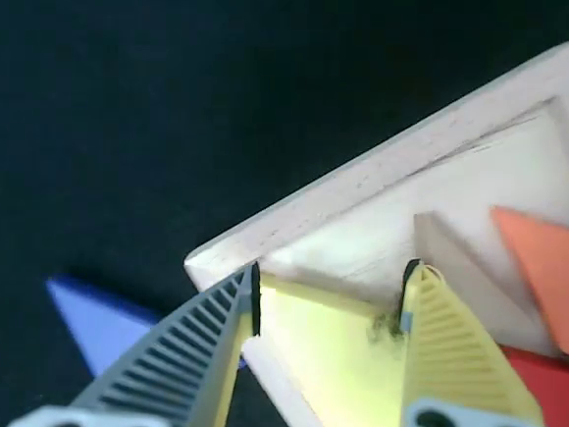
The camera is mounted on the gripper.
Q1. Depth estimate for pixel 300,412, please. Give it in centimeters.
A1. That's 14.1 centimetres.

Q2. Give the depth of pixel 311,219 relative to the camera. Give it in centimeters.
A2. The camera is 12.7 centimetres from pixel 311,219.

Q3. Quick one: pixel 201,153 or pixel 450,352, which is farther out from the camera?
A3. Pixel 201,153 is more distant.

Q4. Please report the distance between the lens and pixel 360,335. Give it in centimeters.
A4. 13.1 centimetres.

